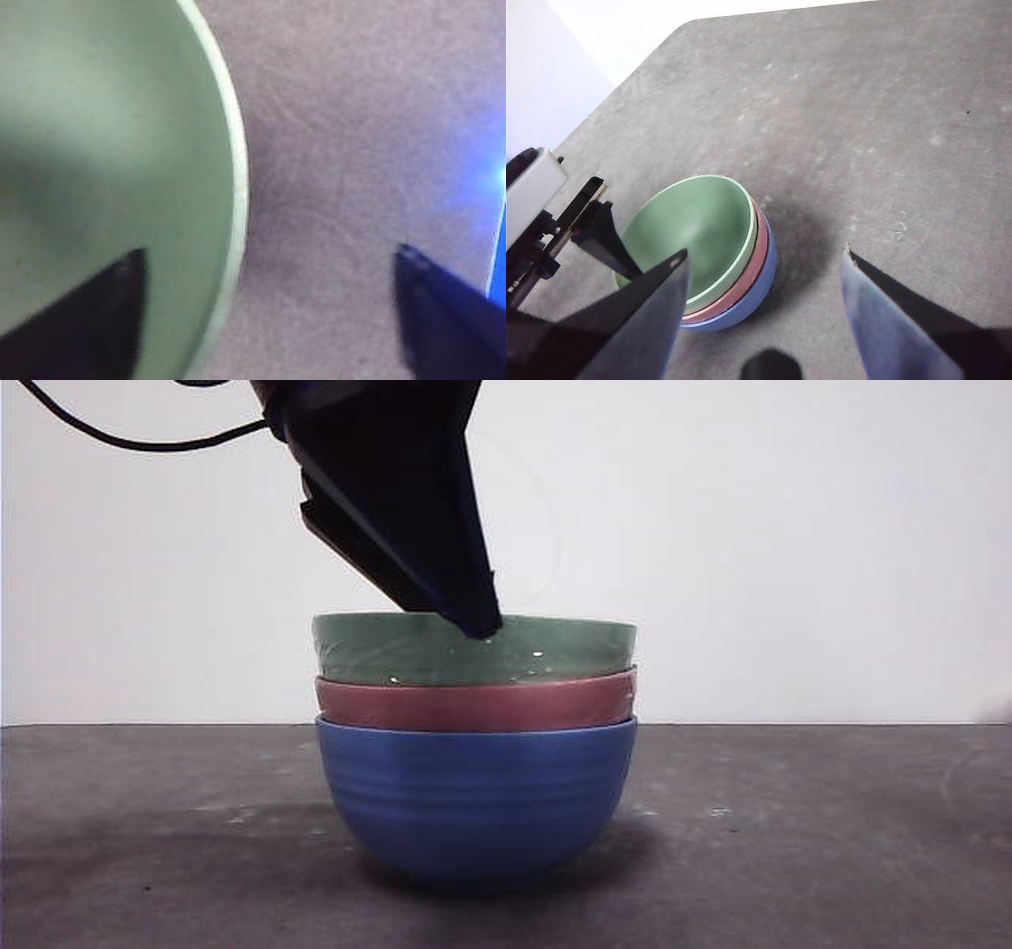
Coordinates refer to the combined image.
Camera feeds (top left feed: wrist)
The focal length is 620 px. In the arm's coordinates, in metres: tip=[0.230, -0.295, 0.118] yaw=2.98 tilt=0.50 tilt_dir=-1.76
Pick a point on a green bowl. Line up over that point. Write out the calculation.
Green bowl: pixel (4, 127)
Spot straight below the gripper: (267, 250)
Error right in the image ~ -0.093 m
Error up in the image ~ 0.045 m
Image right, in the arm's axes = (cos(yaw), sin(yaw)) = (cos(2.98), sin(2.98)) = (-0.987, 0.161)
Image up, in the arm's axes = (-sin(yaw), cos(yaw)) = (-0.161, -0.987)
Move = error right * image right + error up * image up = -0.093 * (-0.987, 0.161) + 0.045 * (-0.161, -0.987) = (0.085, -0.059) m
Target = tip + move = (0.230, -0.295) + (0.085, -0.059) = (0.315, -0.354) m
Distance to move = sqrt(0.085**2 + (-0.059)**2) = 0.103 m
Lined up already (within 0.02 m)? 0.103 >= 0.02, so no
